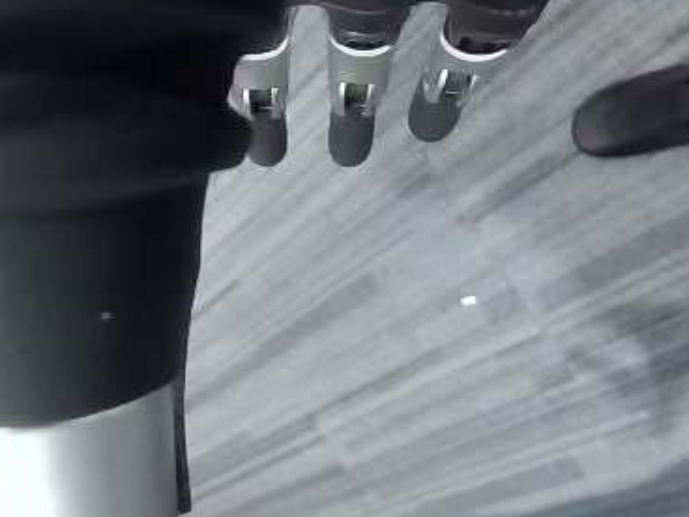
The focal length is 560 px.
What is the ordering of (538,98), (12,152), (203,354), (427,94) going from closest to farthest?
(12,152), (427,94), (538,98), (203,354)

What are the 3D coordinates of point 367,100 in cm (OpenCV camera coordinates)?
(0.7, -4.8, 17.8)

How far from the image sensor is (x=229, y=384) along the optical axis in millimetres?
860

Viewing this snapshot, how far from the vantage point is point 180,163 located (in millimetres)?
59

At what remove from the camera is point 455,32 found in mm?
108

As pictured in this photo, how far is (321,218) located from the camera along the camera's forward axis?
2.352 ft

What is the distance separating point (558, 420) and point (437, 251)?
0.231 metres

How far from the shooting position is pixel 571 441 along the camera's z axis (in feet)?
2.133

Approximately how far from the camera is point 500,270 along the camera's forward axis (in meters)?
0.640

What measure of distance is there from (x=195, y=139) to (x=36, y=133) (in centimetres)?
1.6

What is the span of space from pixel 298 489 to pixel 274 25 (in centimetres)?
87.3

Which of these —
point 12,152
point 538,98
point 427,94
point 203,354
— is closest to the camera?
point 12,152

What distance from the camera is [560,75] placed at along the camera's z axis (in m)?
0.573

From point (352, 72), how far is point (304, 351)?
2.183 feet

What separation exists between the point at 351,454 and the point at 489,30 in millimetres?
757

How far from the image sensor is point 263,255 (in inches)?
30.30

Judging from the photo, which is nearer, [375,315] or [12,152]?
[12,152]

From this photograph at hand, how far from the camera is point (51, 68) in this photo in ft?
0.157

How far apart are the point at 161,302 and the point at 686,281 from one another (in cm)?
61.2

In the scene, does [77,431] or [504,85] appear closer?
[77,431]

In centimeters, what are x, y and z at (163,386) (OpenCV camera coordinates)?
(-2.1, 1.5, 6.2)

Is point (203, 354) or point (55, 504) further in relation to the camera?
point (203, 354)

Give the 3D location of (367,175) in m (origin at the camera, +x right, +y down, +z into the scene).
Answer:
(0.026, -0.097, 0.677)
